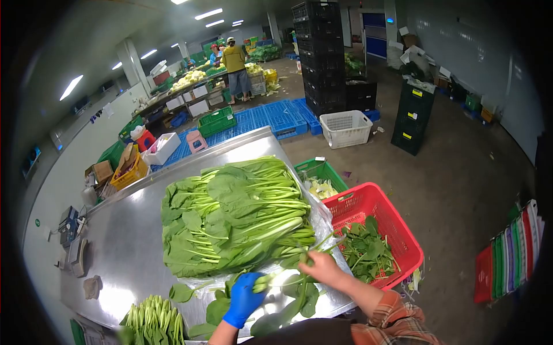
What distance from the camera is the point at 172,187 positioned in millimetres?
606

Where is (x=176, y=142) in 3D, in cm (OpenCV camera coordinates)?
(-168.2, -54.1, 252.2)

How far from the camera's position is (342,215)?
1152mm

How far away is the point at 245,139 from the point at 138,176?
1749 millimetres

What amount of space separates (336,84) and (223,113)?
6.308 feet

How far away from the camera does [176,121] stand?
12.484 feet

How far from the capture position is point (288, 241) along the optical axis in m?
0.55

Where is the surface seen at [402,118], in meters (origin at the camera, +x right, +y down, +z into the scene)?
(1.440, -0.666, 1.615)

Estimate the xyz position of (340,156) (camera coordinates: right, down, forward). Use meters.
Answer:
(0.727, -0.226, 2.017)

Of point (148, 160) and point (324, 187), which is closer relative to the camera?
point (324, 187)

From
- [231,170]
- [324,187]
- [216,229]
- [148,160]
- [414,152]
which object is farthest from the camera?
[148,160]

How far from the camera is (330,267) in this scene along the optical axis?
1.177 feet

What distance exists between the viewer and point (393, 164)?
180.9 cm

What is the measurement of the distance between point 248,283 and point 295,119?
2442 mm

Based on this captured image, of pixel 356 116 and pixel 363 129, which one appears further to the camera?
pixel 356 116

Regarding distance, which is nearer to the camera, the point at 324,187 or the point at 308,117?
the point at 324,187

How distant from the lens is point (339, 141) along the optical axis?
200.1 cm

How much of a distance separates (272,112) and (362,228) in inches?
89.43

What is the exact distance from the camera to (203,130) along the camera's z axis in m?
2.53

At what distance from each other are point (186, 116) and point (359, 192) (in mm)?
4352

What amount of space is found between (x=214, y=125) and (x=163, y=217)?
7.255 feet

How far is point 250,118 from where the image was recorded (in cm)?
271.7

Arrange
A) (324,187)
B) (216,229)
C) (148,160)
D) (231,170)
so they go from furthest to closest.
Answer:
(148,160) > (324,187) > (231,170) > (216,229)
